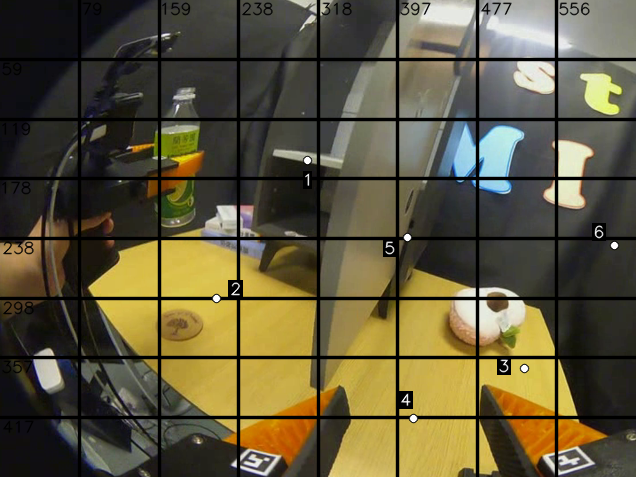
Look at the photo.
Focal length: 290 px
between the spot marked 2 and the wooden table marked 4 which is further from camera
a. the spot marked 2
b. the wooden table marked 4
a

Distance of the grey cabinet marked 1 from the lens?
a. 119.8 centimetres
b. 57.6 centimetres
b

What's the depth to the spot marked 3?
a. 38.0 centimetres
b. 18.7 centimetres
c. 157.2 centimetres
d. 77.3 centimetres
a

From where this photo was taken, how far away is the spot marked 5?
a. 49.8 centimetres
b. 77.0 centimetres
a

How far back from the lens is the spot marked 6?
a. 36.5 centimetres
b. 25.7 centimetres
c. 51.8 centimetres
c

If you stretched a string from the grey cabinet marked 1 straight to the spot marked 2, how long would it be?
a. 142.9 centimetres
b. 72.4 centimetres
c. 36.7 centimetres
c

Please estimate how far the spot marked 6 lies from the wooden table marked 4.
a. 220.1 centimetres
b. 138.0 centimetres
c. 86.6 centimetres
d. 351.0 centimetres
c

